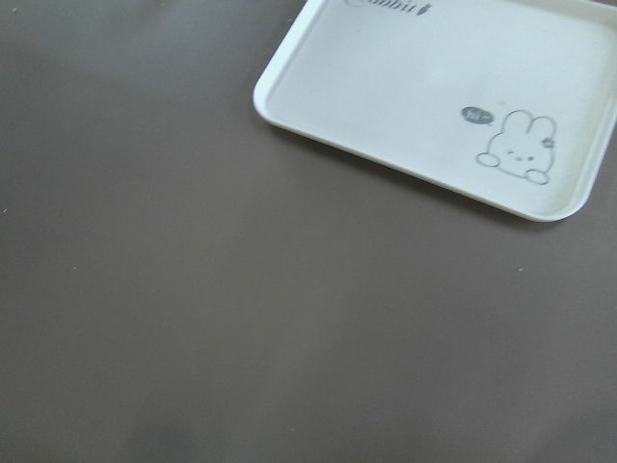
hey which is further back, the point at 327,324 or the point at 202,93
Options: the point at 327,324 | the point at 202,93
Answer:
the point at 202,93
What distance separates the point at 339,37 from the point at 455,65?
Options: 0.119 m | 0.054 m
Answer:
0.119 m
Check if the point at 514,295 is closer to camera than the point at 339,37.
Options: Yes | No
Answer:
Yes
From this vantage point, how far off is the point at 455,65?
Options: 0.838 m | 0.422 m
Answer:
0.422 m
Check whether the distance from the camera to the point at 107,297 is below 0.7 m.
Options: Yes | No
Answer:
Yes
